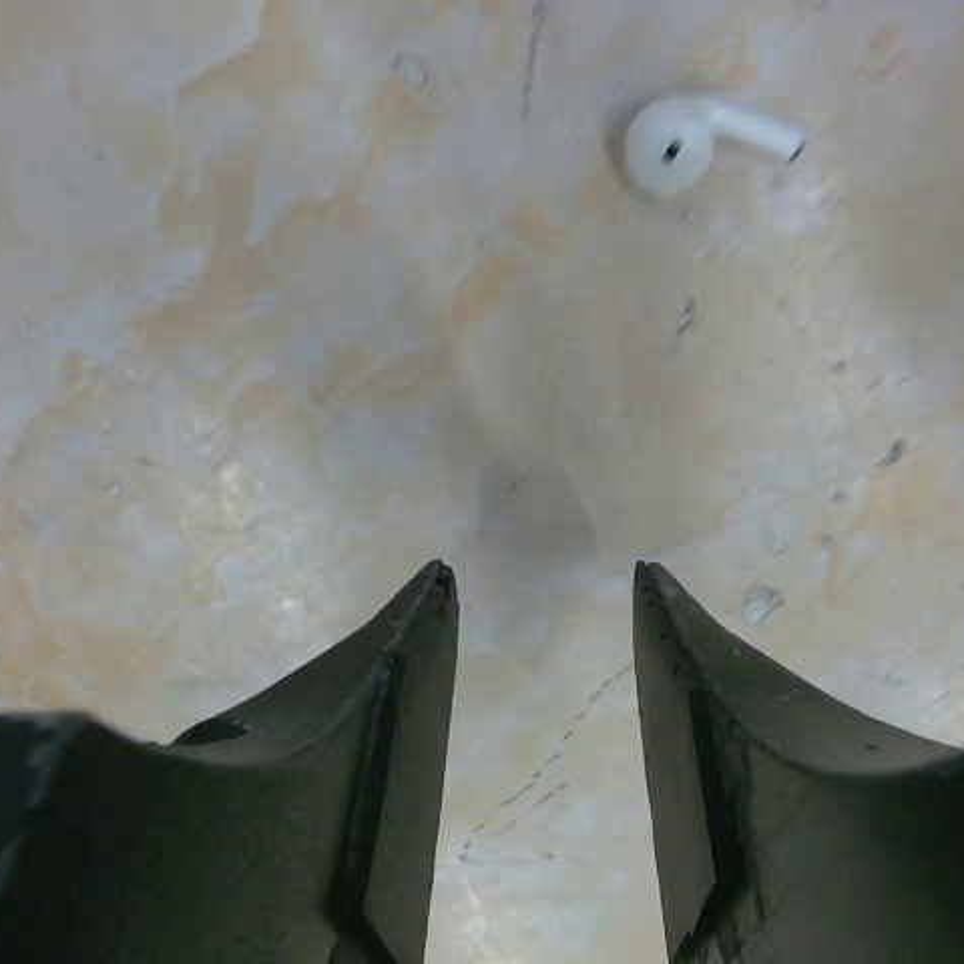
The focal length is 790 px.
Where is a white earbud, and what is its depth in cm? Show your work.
Position in the image: (673, 135)
Edges: (625, 157), (772, 117)
Apparent span = sqrt((772 - 625)^2 + (157 - 117)^2) = 152 px
Real span: about 2.8 cm
Distance from the camera = focal length * real span / apparent span = 790 * 2.8 / 152 = 14.6 cm
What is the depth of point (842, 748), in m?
0.07
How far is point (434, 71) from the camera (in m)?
0.14
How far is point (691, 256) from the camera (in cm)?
15.2
